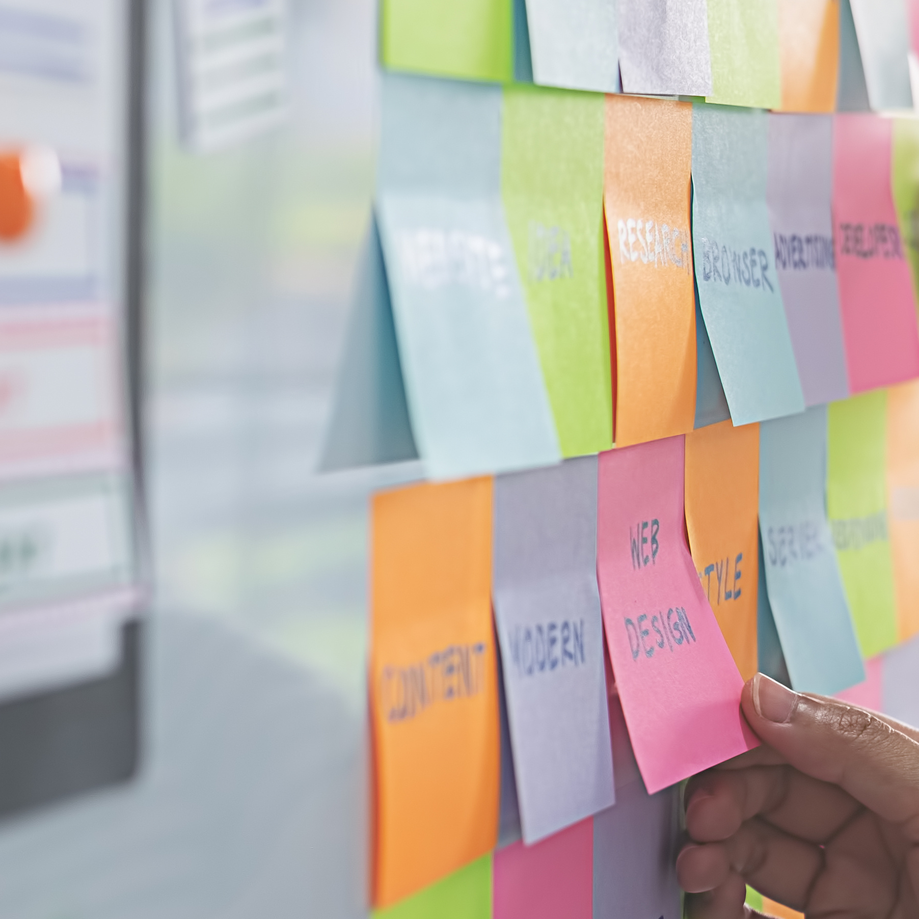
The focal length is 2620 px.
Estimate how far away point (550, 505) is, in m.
0.52
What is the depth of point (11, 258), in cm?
37.4
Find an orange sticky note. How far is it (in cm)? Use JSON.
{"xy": [431, 683], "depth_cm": 48.3}
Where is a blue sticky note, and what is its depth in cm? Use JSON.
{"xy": [456, 285], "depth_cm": 48.2}
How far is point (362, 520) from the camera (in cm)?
46.1
